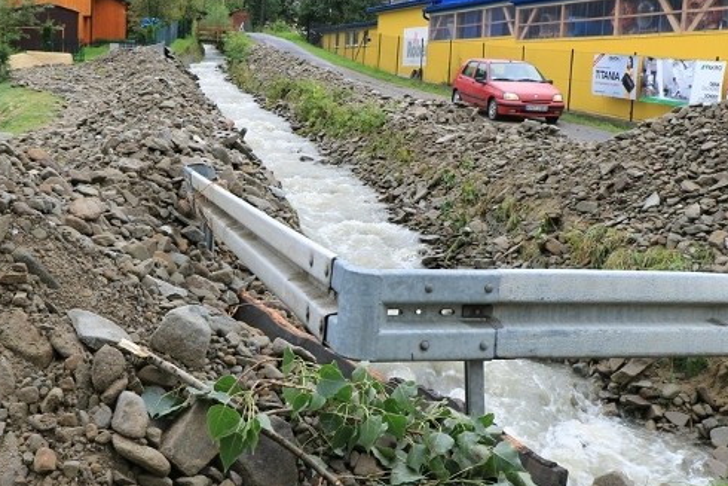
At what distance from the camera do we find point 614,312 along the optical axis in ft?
14.8

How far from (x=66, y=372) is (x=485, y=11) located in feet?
122

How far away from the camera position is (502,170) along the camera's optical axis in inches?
627

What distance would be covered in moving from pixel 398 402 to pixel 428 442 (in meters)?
0.21

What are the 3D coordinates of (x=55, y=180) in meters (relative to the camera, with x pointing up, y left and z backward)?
(0.46, 2.28, -6.18)

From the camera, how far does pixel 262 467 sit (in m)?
3.52

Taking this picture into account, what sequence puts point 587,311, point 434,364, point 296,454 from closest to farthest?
point 296,454, point 587,311, point 434,364

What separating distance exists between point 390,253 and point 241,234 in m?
7.64

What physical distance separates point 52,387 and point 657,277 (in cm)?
295

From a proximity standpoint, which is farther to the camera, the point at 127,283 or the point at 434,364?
the point at 434,364

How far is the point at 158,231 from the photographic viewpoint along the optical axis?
21.9 feet

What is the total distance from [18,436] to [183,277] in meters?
2.77

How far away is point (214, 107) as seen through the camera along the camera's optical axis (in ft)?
67.6

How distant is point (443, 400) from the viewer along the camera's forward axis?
183 inches

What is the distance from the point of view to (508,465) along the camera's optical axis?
380cm

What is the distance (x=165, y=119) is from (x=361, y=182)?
6647mm

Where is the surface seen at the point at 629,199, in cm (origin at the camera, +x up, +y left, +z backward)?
(62, -371, -1254)

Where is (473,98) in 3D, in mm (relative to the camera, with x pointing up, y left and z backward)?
(4075, -3051, -24493)

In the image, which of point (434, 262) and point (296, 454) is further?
point (434, 262)

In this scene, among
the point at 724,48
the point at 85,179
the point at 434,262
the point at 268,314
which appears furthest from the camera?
the point at 724,48

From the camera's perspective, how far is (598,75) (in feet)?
90.9

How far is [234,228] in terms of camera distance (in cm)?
629

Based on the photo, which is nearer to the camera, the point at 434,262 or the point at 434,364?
the point at 434,364
